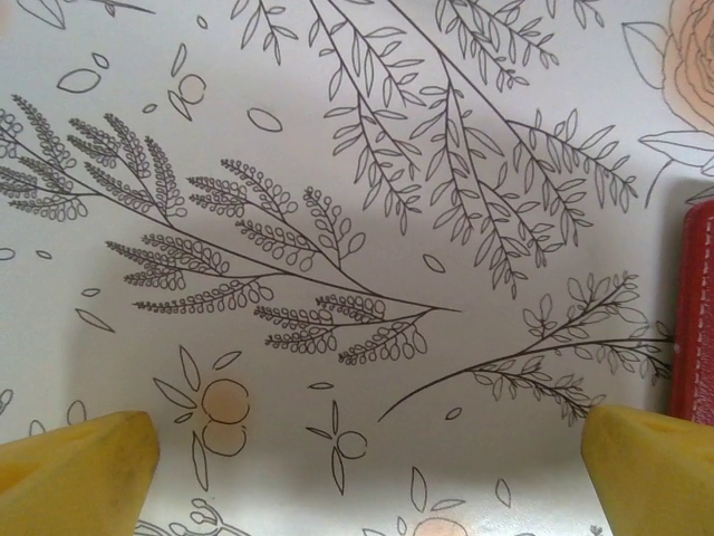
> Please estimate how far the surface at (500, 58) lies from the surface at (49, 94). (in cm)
9.6
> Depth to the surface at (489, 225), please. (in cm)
9.5
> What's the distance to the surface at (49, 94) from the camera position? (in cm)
9.1
